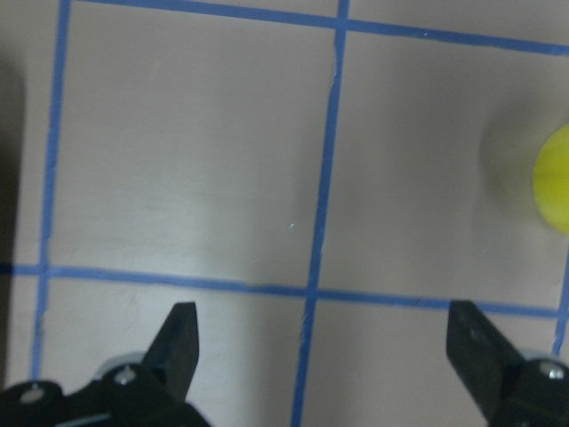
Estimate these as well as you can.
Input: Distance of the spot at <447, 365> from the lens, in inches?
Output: It's about 15.2 in away.
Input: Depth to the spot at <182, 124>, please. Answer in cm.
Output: Roughly 36.0 cm from the viewpoint.
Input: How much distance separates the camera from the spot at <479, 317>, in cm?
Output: Looks like 12.9 cm.
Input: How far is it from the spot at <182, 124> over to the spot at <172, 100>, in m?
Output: They're about 0.023 m apart.
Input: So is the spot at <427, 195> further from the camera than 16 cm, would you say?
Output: Yes.
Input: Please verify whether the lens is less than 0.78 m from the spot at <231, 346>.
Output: Yes.
